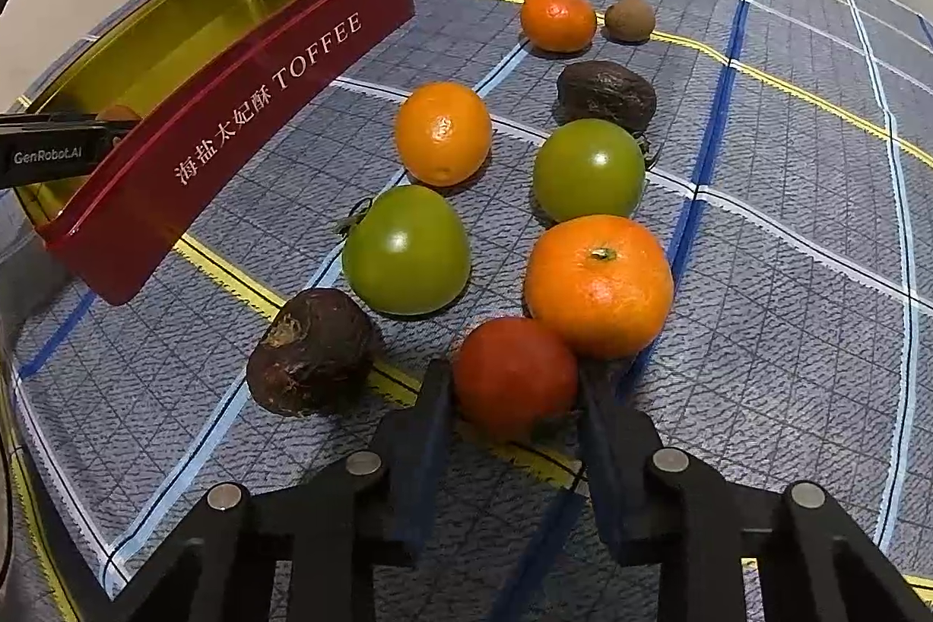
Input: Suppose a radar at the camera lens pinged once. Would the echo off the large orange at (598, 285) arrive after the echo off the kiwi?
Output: No.
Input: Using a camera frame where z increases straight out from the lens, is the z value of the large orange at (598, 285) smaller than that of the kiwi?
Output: Yes.
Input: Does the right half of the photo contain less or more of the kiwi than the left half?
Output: More.
